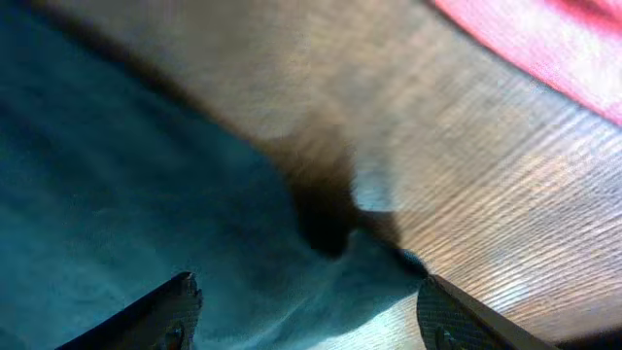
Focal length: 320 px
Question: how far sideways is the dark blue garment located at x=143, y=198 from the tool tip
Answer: left: 5.7 centimeters

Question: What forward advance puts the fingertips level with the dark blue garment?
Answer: approximately 2.3 centimeters

